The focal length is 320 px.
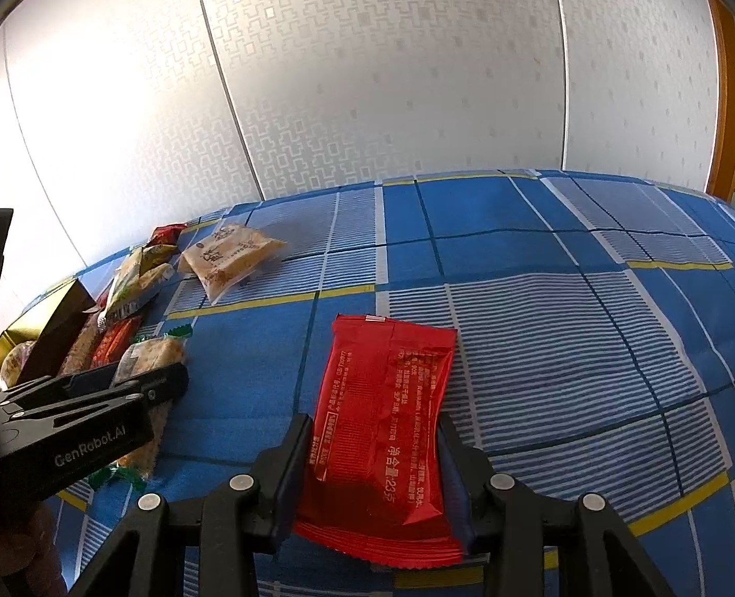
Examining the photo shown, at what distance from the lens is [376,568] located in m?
0.085

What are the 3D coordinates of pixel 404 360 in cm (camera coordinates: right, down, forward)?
(1.5, 2.5, 12.7)

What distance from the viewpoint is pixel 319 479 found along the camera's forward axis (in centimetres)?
9.4

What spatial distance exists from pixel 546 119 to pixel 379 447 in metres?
0.409

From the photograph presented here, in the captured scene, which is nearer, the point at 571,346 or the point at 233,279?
the point at 571,346

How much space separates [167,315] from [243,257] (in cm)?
8.0

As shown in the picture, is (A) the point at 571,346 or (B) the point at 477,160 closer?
(A) the point at 571,346

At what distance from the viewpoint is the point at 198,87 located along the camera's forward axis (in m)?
0.281

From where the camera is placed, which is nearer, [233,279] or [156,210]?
[233,279]

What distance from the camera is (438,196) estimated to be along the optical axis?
28.3 cm

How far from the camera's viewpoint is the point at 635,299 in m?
0.155

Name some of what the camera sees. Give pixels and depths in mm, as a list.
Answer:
- red foil packet (386, 425): 105 mm
- blue checked cloth (560, 337): 147 mm

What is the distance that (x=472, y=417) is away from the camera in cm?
12.5

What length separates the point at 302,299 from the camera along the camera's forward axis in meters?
0.205

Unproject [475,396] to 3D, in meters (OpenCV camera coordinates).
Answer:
(0.048, 0.043, 0.133)

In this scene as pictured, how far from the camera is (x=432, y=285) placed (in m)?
0.193

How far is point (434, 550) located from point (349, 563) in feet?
0.114

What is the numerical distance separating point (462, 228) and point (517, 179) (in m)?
0.122
